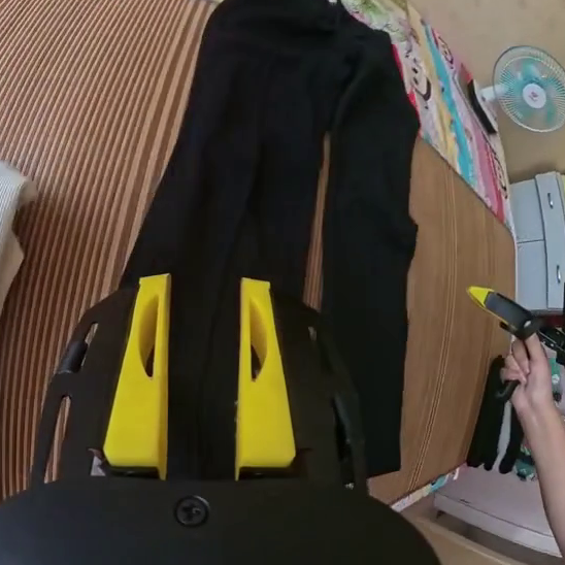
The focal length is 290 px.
[request] Pixel (122, 239) and pixel (131, 233): distance? Use cm. Digits only.
[reply] 1.0
[request] What distance separates pixel (329, 208) from the camera? Use cm. Digits only.
[reply] 34.7
[request] At which pixel can you see a bed, and how far away, in cm?
[reply] (46, 59), 16.3 cm
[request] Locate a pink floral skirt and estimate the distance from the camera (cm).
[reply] not in this picture
